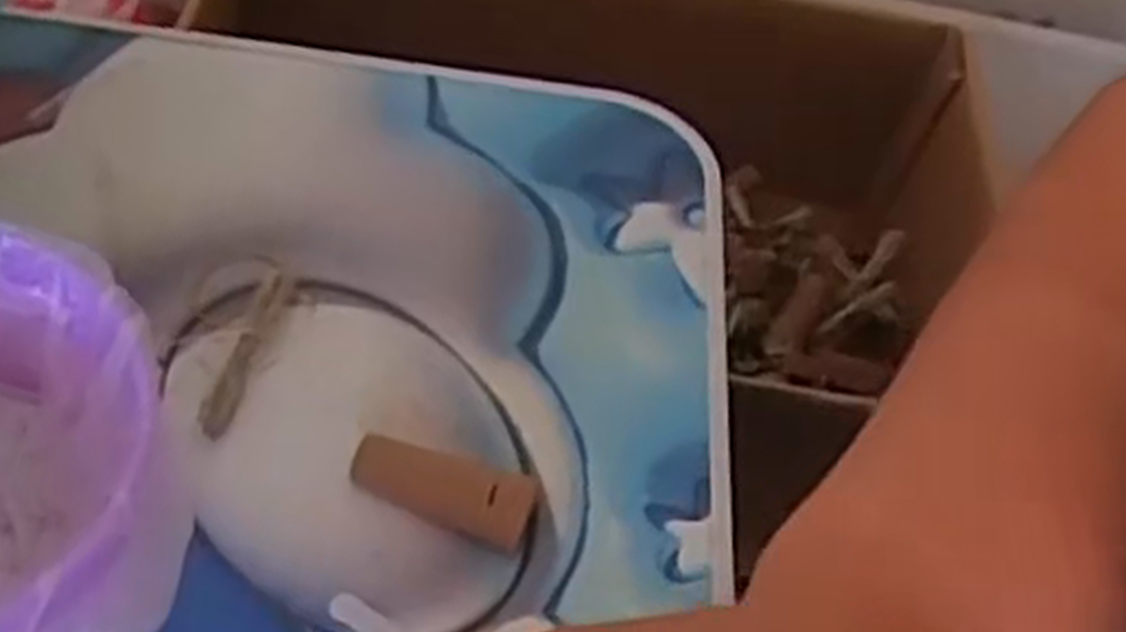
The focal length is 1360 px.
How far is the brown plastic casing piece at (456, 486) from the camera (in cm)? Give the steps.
Endpoints: (355, 452), (533, 521)
Real size: about 5.2 cm
Size in the image = sqrt((533 - 355)^2 + (521 - 452)^2) = 191 px
Distance from the camera = focal length * real size / size in the image = 1360 * 5.2 / 191 = 37.0 cm
